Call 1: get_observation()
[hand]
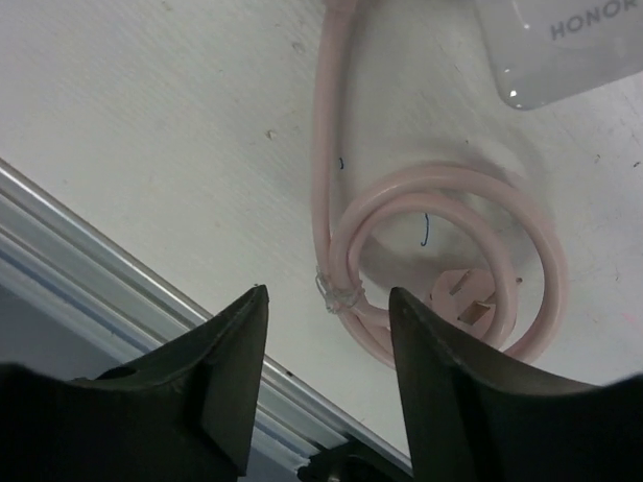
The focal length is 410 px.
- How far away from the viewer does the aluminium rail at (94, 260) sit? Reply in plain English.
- The camera is 0.231 m from the aluminium rail at (94, 260).
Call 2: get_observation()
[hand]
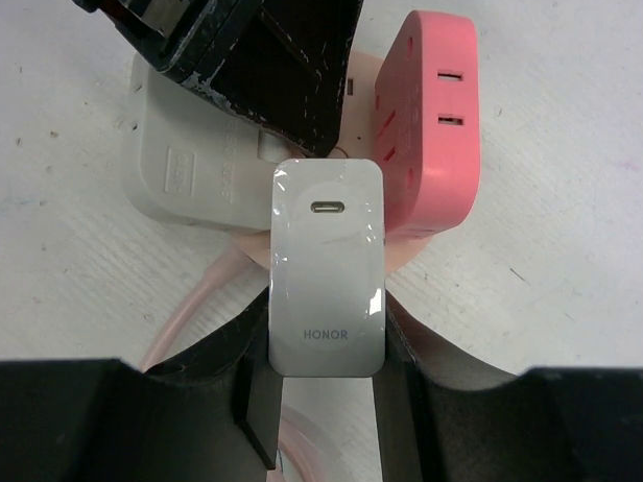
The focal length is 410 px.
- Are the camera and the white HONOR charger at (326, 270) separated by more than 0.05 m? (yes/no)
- Yes
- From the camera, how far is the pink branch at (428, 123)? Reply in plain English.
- About 0.107 m from the camera.
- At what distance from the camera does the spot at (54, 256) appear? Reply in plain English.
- Depth: 0.188 m.
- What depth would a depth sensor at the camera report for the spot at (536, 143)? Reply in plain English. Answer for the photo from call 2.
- Looks like 0.206 m.
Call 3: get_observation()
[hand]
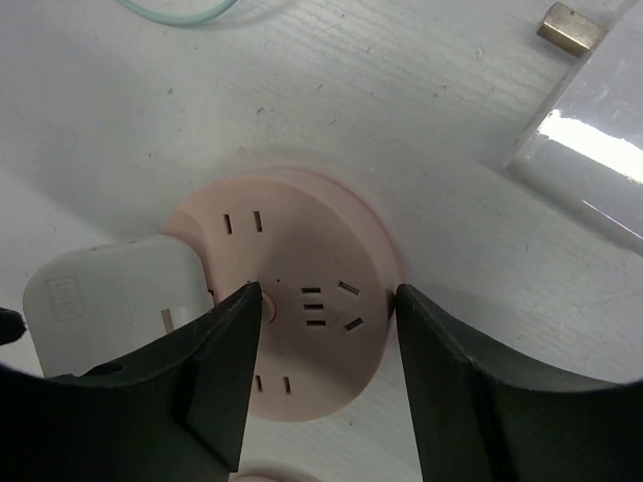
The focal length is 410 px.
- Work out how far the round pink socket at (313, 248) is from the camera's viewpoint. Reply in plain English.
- About 0.142 m.
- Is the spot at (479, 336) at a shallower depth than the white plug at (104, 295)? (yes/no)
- Yes
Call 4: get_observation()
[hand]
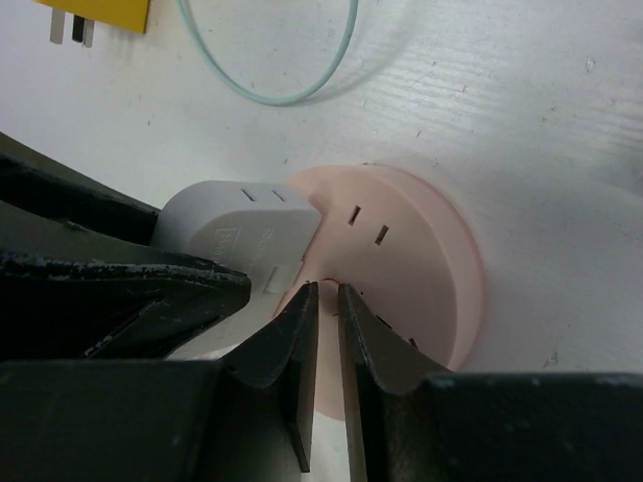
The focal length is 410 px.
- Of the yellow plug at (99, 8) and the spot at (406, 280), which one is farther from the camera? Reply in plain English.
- The yellow plug at (99, 8) is deeper.
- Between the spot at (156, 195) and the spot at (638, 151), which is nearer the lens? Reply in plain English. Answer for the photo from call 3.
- That would be the spot at (638, 151).
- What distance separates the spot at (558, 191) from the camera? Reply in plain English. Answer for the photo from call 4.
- Roughly 0.133 m.
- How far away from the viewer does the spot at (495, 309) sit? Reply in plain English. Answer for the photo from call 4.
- Estimated at 0.149 m.
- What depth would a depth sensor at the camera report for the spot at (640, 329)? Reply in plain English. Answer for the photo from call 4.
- 0.123 m or so.
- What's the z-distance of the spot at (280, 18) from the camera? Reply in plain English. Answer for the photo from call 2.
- It's roughly 0.109 m from the lens.
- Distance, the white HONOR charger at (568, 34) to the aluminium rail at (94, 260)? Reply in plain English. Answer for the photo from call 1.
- About 0.242 m.
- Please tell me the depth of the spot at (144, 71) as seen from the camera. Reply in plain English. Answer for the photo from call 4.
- 0.261 m from the camera.
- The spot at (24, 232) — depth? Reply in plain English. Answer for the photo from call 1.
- 0.231 m or so.
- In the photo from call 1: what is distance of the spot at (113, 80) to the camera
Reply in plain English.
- Depth: 0.169 m.
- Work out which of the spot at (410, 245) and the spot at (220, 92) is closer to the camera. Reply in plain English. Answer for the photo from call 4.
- Going with the spot at (410, 245).
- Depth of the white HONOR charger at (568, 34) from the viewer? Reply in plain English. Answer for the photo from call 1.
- 0.126 m or so.
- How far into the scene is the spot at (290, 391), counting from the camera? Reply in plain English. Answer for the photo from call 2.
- Depth: 0.192 m.
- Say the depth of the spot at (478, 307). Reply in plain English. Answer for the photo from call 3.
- It's roughly 0.158 m from the lens.
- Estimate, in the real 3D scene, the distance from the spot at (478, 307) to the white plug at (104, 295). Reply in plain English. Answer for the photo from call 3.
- 0.136 m or so.
